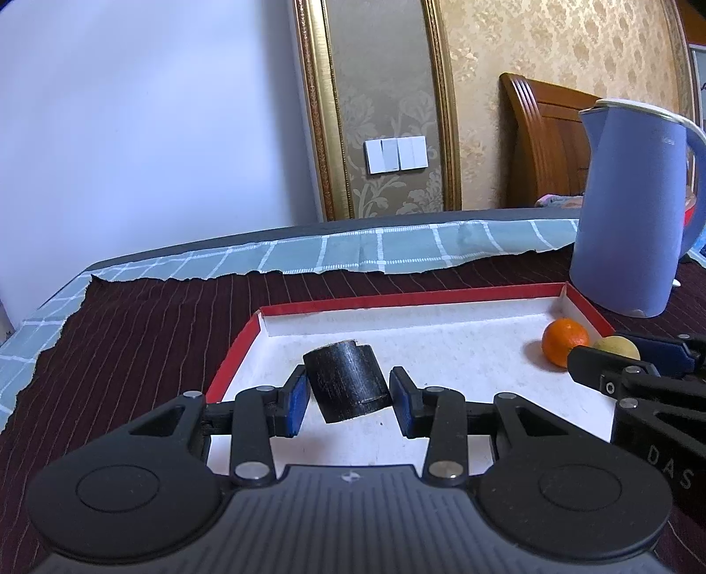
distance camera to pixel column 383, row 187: 33.8in
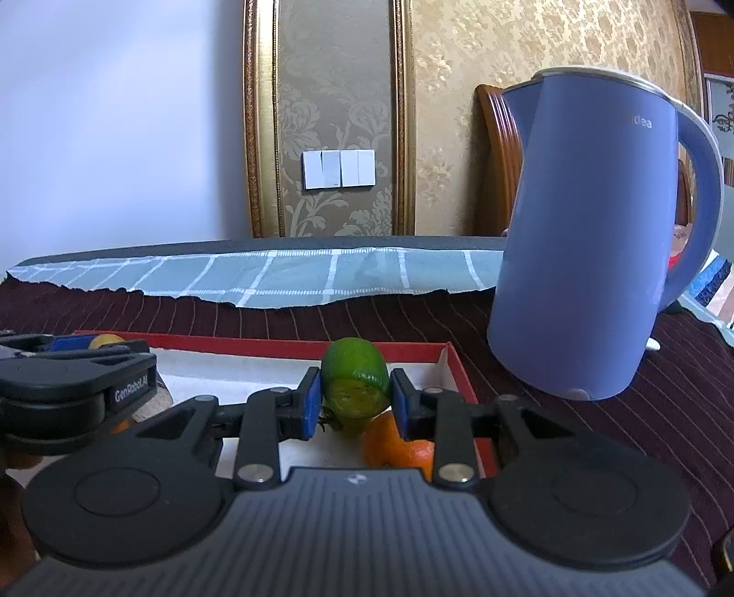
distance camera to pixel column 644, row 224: 6.2in
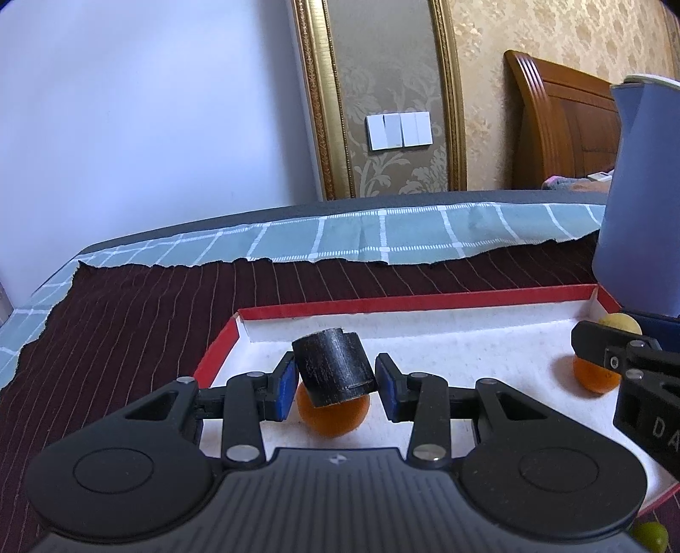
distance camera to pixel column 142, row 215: 30.6in
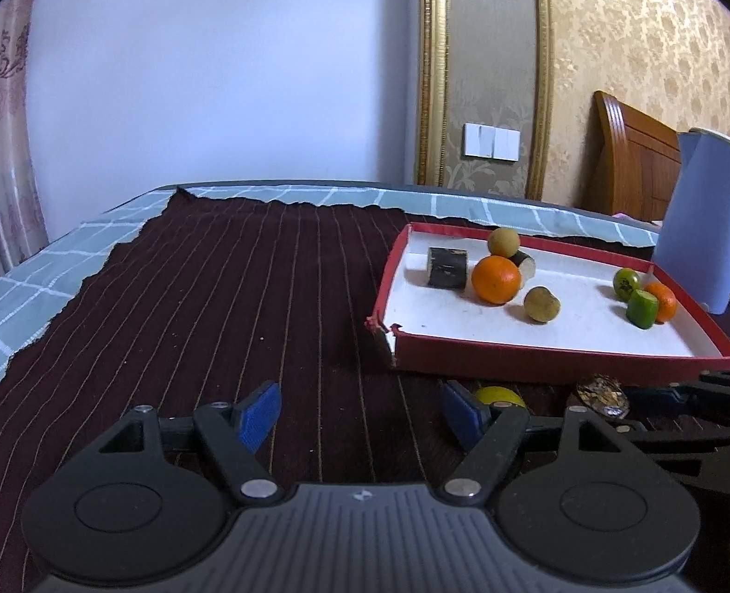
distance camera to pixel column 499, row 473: 2.5in
